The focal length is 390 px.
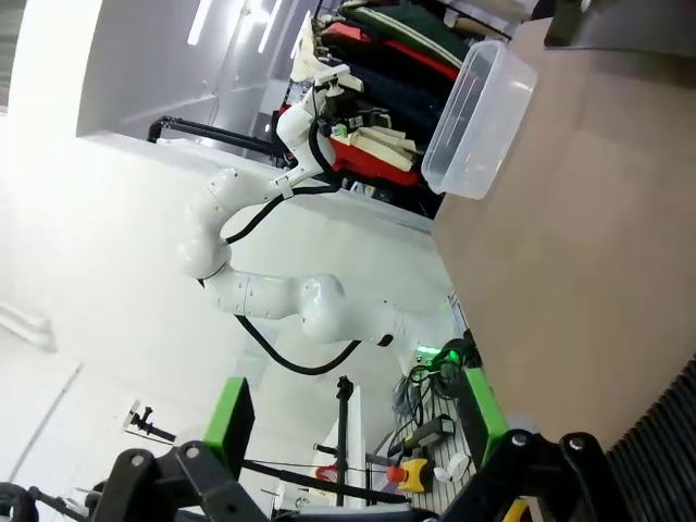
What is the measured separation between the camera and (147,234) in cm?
202.8

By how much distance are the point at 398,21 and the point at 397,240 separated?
1.094 metres

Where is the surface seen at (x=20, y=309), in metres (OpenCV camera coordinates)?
(-2.563, 0.308, 2.275)

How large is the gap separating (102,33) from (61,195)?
0.995 m

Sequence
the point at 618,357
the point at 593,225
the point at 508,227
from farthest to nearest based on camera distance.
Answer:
the point at 508,227 > the point at 593,225 > the point at 618,357

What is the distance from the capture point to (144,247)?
2.069 metres

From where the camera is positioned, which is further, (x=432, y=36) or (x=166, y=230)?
(x=166, y=230)

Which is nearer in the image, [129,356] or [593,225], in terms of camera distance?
[593,225]

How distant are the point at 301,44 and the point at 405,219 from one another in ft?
3.725

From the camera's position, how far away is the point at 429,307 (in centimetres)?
217.5

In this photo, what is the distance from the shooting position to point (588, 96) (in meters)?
0.459

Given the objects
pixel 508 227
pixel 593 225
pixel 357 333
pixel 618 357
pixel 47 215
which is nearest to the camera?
pixel 618 357

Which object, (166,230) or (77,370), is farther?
(77,370)

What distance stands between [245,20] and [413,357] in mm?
4169

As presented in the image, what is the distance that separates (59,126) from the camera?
1.702 meters

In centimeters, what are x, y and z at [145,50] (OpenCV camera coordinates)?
(-135.1, -145.4, 206.8)

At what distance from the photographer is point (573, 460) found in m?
0.082

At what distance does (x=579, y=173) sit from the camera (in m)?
0.457

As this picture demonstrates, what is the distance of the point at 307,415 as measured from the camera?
2680mm

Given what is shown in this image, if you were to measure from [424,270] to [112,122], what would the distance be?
2.141 meters

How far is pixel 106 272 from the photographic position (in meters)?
2.146

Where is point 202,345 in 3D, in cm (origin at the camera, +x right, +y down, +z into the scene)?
(-94.4, 48.7, 238.8)

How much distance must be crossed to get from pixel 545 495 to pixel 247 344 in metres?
2.417
